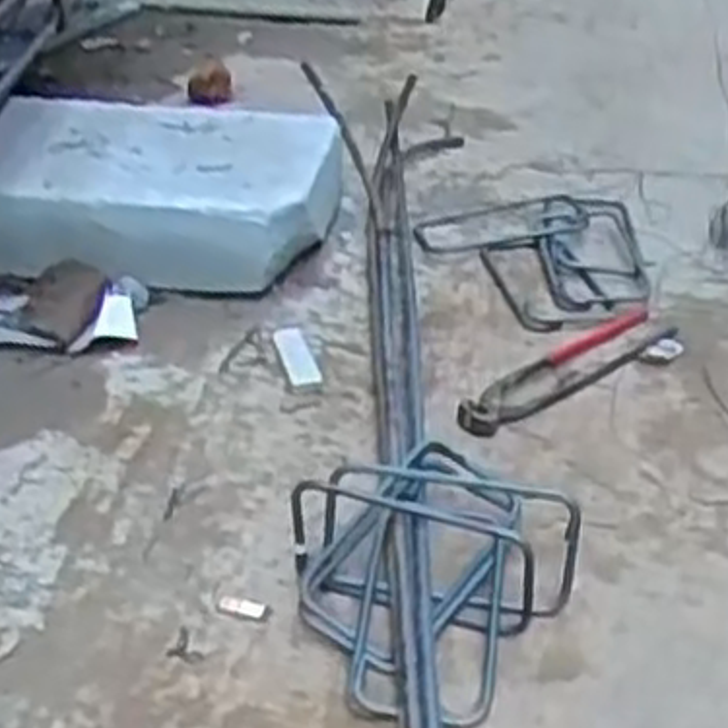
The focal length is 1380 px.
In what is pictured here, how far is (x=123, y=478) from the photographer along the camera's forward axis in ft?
2.910

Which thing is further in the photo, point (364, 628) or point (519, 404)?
point (519, 404)

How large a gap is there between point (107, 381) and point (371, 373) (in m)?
0.185

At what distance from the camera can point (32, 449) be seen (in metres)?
0.912

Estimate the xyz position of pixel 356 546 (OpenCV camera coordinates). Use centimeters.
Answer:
(-0.4, 10.6, 80.6)

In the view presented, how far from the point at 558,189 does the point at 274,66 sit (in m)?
0.435

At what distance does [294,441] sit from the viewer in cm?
91.6

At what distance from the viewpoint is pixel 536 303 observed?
1054 millimetres

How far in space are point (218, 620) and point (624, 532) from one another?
252 mm

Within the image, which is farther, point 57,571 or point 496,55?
point 496,55

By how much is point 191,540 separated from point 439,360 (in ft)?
0.819

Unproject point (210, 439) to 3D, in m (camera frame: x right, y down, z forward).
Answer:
(-0.101, 0.050, 0.921)

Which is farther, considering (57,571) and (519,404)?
(519,404)

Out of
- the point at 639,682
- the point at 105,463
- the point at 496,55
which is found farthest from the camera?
the point at 496,55

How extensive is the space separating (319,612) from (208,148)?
471 mm

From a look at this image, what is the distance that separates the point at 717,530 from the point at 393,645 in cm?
22.5

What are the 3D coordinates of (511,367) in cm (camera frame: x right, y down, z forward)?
(10.6, 0.3, 99.0)

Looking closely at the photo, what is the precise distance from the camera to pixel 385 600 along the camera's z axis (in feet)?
2.574

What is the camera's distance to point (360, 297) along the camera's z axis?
107.9 centimetres

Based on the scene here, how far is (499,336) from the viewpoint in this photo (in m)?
1.020

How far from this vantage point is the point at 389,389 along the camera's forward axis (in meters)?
0.944

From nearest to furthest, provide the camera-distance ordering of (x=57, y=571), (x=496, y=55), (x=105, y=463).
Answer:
1. (x=57, y=571)
2. (x=105, y=463)
3. (x=496, y=55)

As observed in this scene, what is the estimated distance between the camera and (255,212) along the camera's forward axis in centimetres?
103.9
